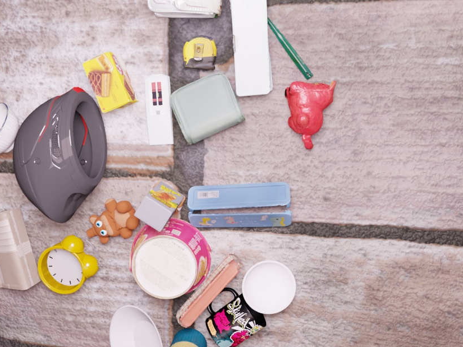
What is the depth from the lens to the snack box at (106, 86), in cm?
103.0
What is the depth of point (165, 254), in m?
1.048
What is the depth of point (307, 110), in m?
0.926
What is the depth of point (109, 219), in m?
1.072
